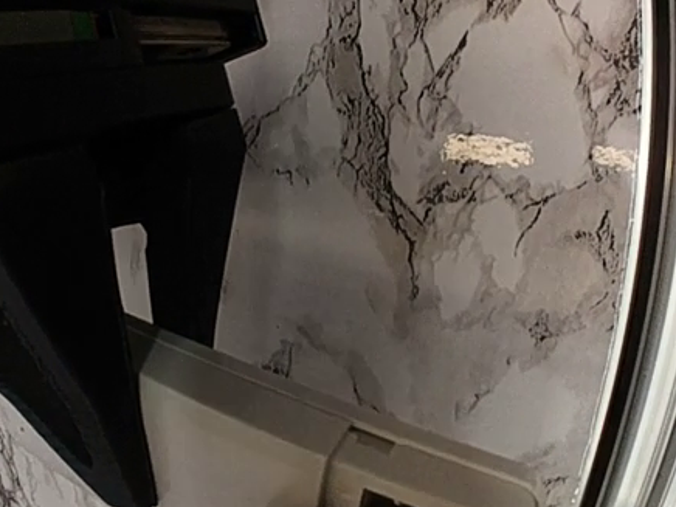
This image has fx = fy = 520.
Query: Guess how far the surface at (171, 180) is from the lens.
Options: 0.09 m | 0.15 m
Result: 0.09 m
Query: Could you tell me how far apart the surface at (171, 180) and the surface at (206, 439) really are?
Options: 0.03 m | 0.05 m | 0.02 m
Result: 0.05 m
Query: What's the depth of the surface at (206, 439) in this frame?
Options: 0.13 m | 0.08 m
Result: 0.08 m
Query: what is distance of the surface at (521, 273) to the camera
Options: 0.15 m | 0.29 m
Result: 0.15 m
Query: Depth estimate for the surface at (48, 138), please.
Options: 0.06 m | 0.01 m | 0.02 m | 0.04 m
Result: 0.06 m
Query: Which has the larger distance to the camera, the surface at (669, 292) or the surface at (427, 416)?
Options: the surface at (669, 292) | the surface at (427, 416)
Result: the surface at (427, 416)
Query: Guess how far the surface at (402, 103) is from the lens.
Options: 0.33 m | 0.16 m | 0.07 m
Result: 0.16 m
